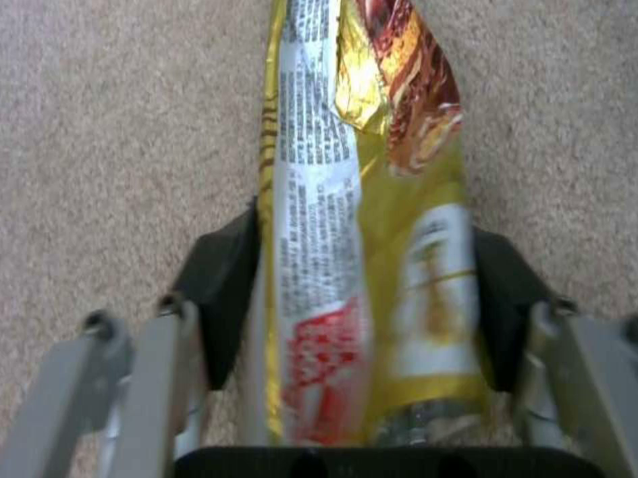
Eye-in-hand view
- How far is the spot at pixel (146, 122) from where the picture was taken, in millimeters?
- Roughly 146 mm
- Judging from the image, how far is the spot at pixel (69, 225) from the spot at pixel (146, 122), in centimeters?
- Roughly 5 cm
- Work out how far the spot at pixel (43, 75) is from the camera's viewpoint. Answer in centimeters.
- Roughly 14 cm
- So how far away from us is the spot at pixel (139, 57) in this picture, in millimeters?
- Roughly 148 mm
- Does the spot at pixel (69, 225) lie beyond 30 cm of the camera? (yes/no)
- No
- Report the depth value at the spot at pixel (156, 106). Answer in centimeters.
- Roughly 15 cm
